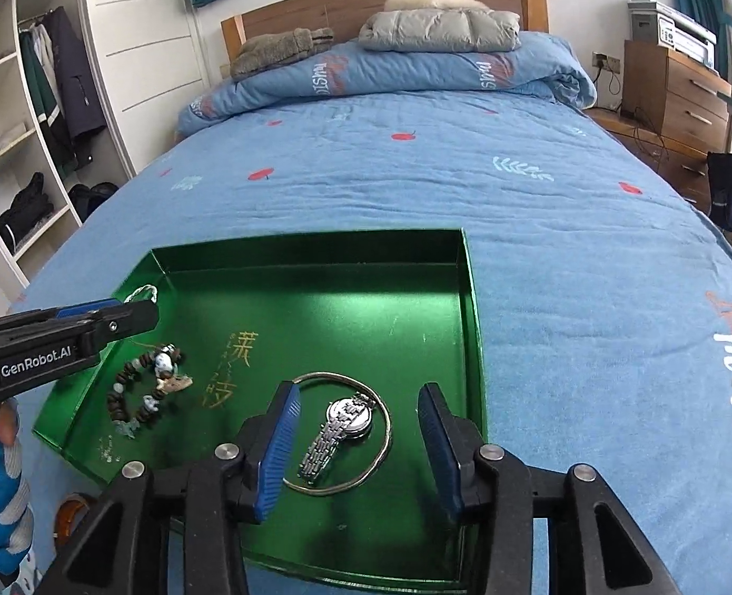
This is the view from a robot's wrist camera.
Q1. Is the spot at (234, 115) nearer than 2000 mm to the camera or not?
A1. Yes.

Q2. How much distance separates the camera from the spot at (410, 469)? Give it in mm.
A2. Approximately 141 mm.

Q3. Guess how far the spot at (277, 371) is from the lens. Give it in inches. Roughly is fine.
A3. Depth: 8 in.

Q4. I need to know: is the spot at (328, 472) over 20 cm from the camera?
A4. No.

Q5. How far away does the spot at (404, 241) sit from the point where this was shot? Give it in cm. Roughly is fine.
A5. It's about 24 cm away.

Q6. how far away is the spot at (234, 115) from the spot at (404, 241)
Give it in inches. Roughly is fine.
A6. Straight line: 46 in.

